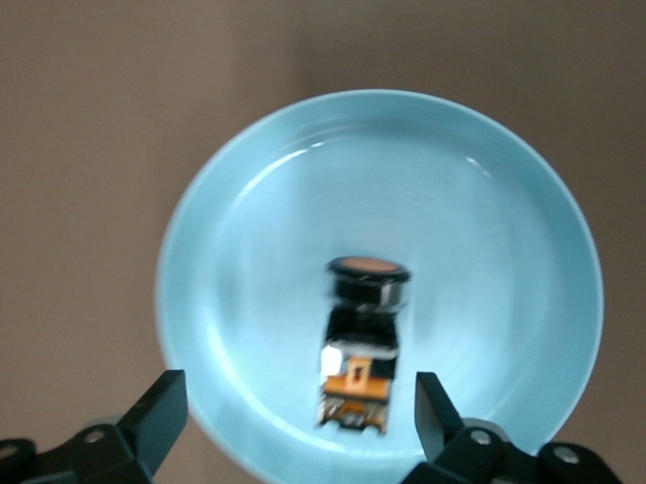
Along the viewing direction, how far away is the spot at 442,410? No need to be exact.
=> Depth: 12 cm.
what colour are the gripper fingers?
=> the gripper fingers are black.
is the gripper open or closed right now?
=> the gripper is open.
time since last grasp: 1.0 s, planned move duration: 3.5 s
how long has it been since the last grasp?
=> it's been 1.0 s since the last grasp.
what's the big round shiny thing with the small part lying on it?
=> a plate
From the camera, how far is the blue plate at 485,202? No need to be exact.
=> 16 cm, roughly.
